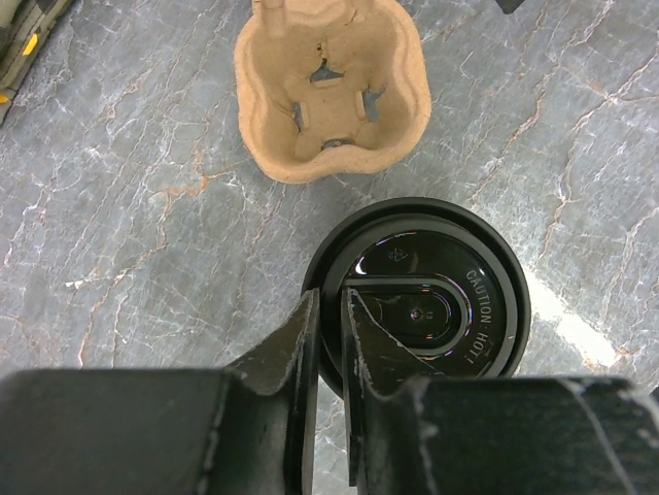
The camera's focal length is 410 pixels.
> If you stretched a string from the spot at (75, 65) straight to the spot at (258, 282), how long would it be, in centimeters?
roughly 20 centimeters
> If you stretched a string from the spot at (168, 359) straight to the spot at (159, 268), how long would it be, in centimeters?
roughly 6 centimeters
> If you stretched a string from the spot at (415, 345) straight to the spot at (642, 142), how long would it be, in centimeters?
roughly 21 centimeters
